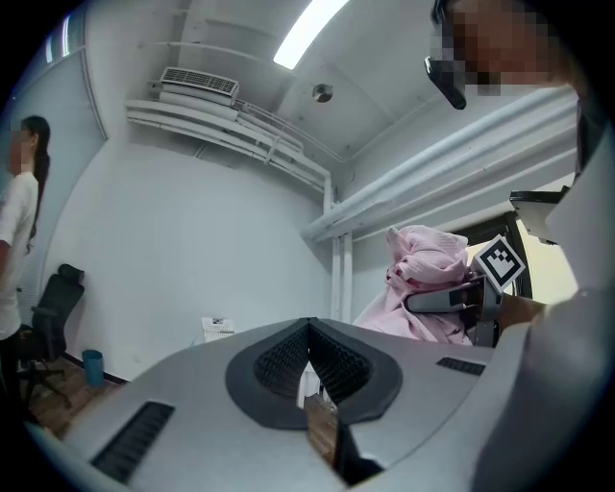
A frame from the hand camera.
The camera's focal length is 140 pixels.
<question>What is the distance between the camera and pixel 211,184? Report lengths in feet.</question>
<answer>4.7 ft</answer>
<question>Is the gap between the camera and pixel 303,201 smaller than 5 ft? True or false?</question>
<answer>false</answer>
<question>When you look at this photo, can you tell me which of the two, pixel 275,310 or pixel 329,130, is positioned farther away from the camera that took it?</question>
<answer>pixel 329,130</answer>
